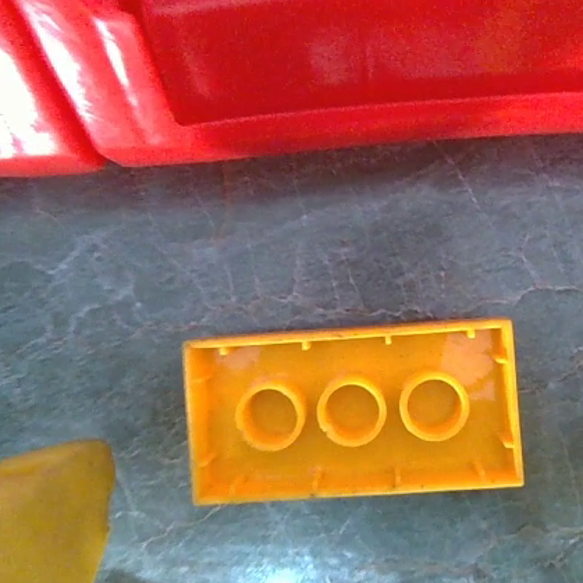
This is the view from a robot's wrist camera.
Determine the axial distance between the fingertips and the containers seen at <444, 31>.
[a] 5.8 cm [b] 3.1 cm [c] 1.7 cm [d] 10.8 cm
c
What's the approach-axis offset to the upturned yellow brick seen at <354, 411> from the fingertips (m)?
0.018 m
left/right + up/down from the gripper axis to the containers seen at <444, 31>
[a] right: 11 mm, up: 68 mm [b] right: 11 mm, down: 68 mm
a
